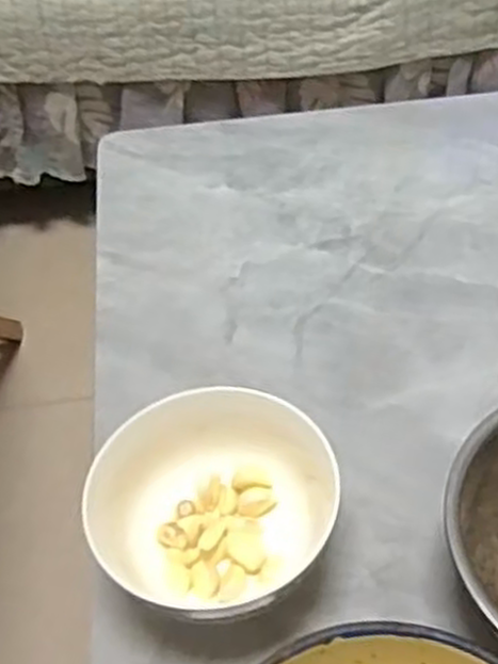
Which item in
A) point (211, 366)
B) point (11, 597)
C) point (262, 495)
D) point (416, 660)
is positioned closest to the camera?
point (416, 660)

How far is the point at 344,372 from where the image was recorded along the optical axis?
61.1cm

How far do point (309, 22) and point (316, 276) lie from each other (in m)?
0.670

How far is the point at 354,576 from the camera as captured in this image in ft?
1.651

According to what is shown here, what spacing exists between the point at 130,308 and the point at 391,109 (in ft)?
1.145

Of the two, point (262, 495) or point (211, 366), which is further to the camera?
point (211, 366)

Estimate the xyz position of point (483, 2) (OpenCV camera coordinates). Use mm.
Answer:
(342, -478, 1188)

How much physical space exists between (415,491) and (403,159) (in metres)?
0.370

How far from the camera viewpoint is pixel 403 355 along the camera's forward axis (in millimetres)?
617

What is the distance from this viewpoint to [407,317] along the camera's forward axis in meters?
0.642

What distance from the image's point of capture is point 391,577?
500 mm

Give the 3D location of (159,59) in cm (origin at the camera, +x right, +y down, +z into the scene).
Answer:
(-12.7, -39.6, 122.6)

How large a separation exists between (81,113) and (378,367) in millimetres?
847

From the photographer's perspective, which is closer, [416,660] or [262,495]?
[416,660]

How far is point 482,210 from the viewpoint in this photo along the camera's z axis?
2.385 feet

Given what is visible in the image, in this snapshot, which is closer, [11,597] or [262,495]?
[262,495]

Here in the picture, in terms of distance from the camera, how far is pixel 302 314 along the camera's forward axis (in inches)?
25.79

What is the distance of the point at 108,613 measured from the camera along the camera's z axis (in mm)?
494

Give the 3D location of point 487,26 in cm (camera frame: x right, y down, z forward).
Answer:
(35.5, -45.3, 120.9)

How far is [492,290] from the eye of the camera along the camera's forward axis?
2.151 ft

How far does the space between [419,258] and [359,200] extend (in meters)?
0.095

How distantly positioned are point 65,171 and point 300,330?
2.720 ft

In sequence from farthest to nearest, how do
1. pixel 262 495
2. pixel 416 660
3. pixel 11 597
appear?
pixel 11 597
pixel 262 495
pixel 416 660
